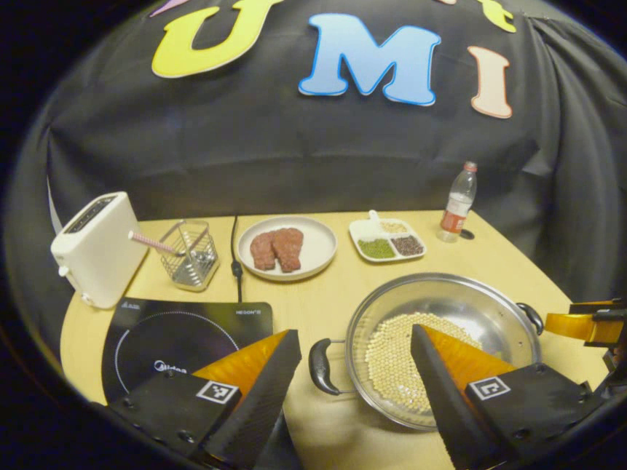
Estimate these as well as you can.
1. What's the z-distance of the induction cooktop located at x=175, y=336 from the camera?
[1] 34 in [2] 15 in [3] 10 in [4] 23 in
3
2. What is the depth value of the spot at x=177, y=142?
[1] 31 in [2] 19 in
2
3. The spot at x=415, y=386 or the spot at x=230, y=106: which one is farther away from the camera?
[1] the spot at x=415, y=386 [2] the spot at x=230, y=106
2
